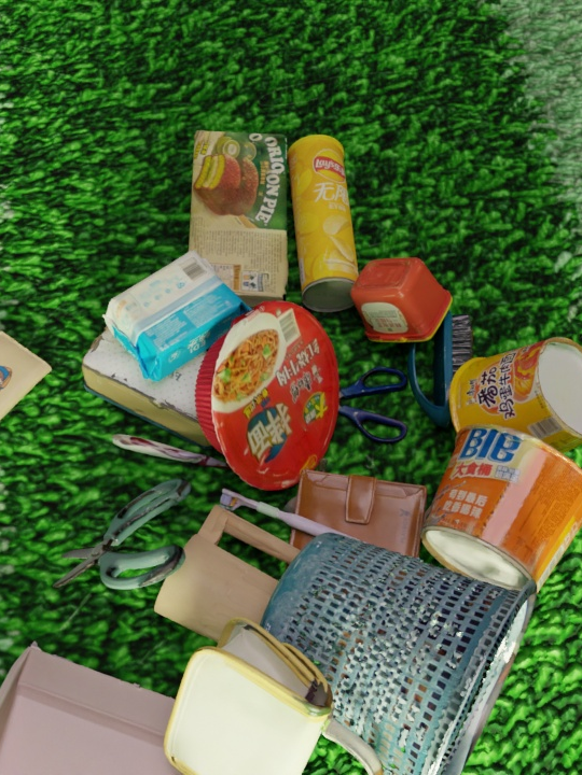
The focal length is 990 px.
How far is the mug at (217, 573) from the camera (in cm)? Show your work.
Edges: (253, 525), (195, 632)
Physical span ≈ 11.8 cm
Span in pixels = sqrt((253 - 195)^2 + (632 - 525)^2) = 122 px
Depth = focal length * physical span / span in pixels = 990 * 11.8 / 122 = 95.8 cm
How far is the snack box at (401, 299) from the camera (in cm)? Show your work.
Edges: (351, 297), (452, 297)
Physical span ≈ 11.1 cm
Span in pixels = 452 - 351 = 101 px
Depth = focal length * physical span / span in pixels = 990 * 11.1 / 101 = 108.8 cm
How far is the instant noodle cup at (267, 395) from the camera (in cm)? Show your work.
Edges: (267, 301), (267, 490)
Physical span ≈ 19.5 cm
Span in pixels = 490 - 301 = 189 px
Depth = focal length * physical span / span in pixels = 990 * 19.5 / 189 = 102.1 cm
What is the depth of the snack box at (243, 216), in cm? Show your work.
Edges: (248, 133), (248, 303)
Physical span ≈ 20.1 cm
Span in pixels = 303 - 133 = 170 px
Depth = focal length * physical span / span in pixels = 990 * 20.1 / 170 = 117.1 cm
